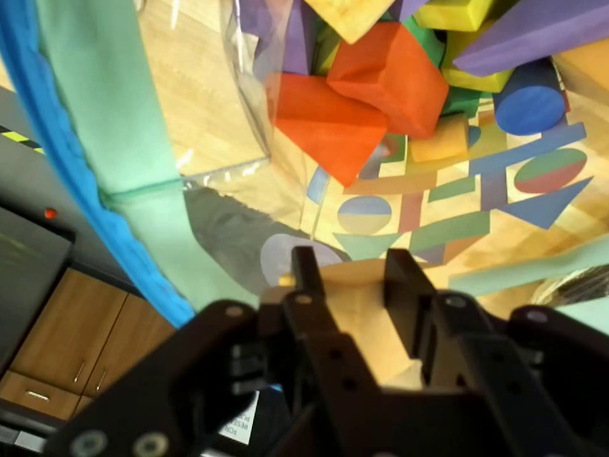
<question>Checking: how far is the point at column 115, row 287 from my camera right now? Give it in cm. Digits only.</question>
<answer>244.4</answer>
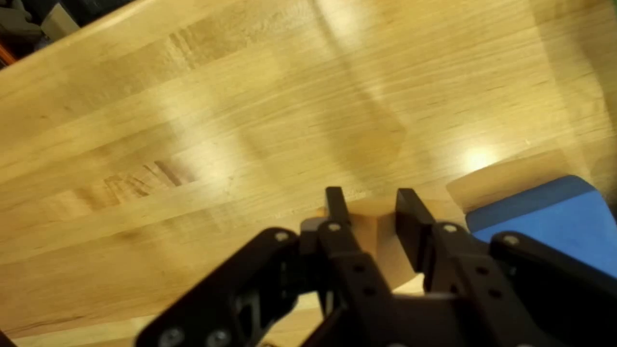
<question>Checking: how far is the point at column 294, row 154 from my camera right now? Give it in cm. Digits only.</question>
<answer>26.4</answer>
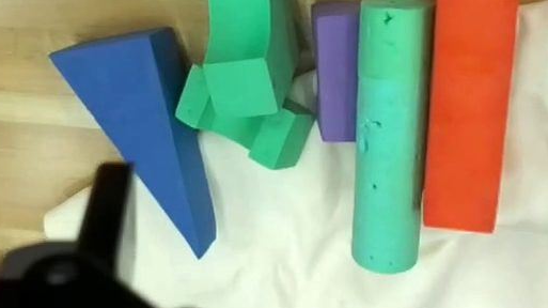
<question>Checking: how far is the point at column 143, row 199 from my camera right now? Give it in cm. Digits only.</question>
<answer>55.4</answer>
